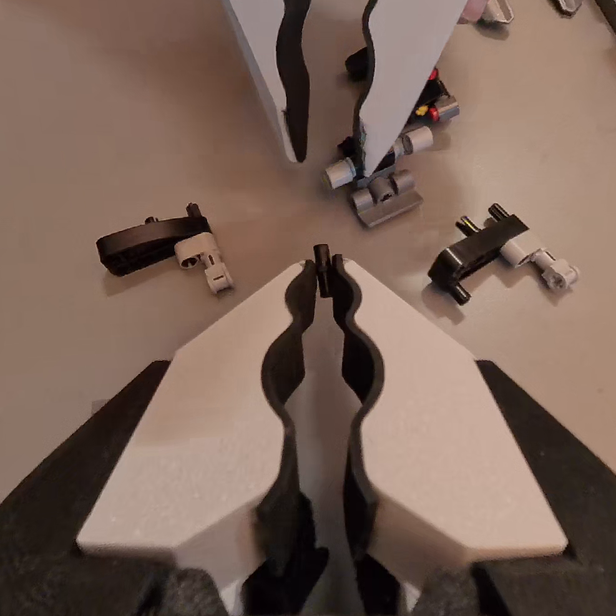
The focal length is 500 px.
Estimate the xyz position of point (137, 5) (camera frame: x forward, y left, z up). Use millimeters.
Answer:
(252, 83, 148)

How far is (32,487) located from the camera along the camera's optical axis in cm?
7.2

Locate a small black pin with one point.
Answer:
(321, 267)

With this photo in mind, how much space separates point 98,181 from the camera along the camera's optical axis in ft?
0.693

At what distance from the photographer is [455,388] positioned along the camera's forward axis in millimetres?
87

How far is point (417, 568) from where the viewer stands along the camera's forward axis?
6.9 cm

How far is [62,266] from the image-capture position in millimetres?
197

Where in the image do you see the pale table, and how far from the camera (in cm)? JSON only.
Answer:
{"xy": [50, 37], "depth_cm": 24.9}

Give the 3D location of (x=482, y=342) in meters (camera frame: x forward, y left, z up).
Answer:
(0.168, -0.060, -0.012)

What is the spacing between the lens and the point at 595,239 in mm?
178

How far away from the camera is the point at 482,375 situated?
90 mm

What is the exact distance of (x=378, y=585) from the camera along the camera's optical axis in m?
0.143
